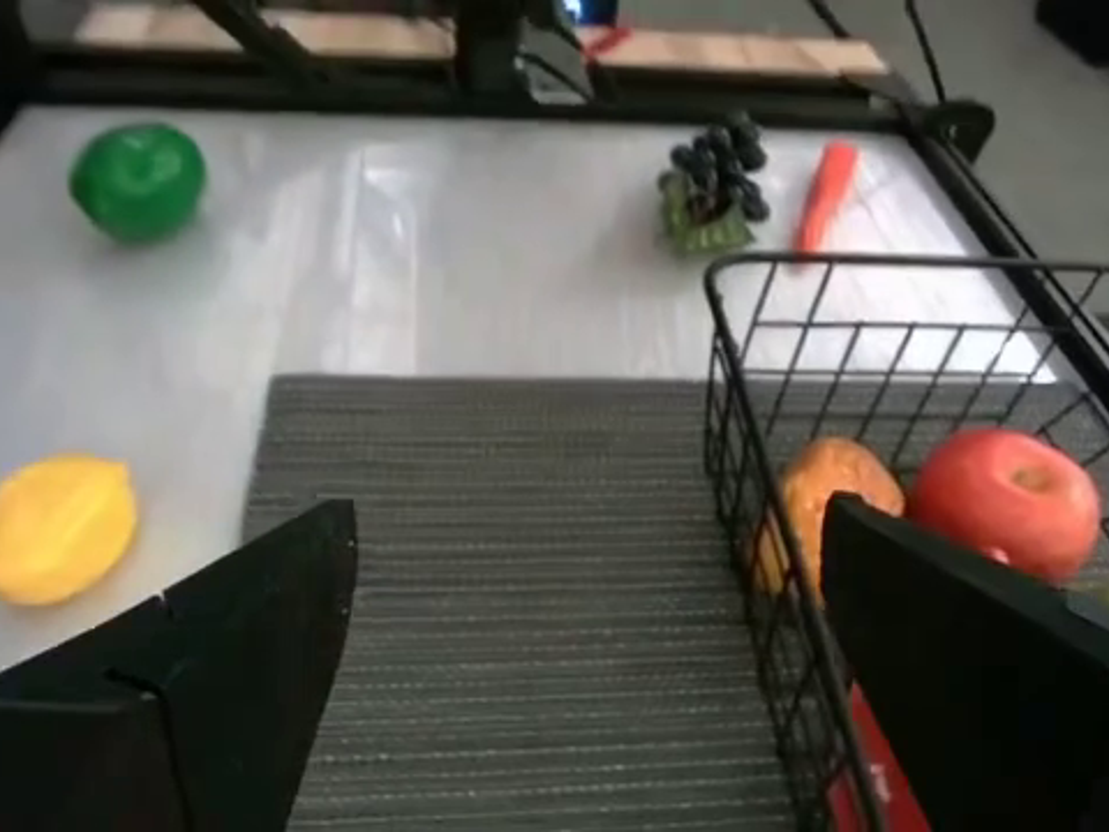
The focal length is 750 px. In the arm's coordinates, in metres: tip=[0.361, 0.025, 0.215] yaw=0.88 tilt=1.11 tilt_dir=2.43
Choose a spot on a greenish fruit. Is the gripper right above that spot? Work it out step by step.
Greenish fruit: at (139, 165)
Going straight down, the gripper lands: below the image
Error right in the image ≈ -0.238 m
Error up in the image ≈ 0.349 m
Image right, in the arm's axes = (cos(yaw), sin(yaw)) = (cos(0.88), sin(0.88)) = (0.637, 0.771)
Image up, in the arm's axes = (-sin(yaw), cos(yaw)) = (-0.771, 0.637)
Move = error right × image right + error up × image up = -0.238 × (0.637, 0.771) + 0.349 × (-0.771, 0.637) = (-0.421, 0.039) m
New position = tip + move = (0.361, 0.025) + (-0.421, 0.039) = (-0.060, 0.064) m
Length of the move = √((-0.421)² + 0.039²) = 0.423 m
Lined up (within 0.02 m)? 0.423 ≥ 0.02, so no
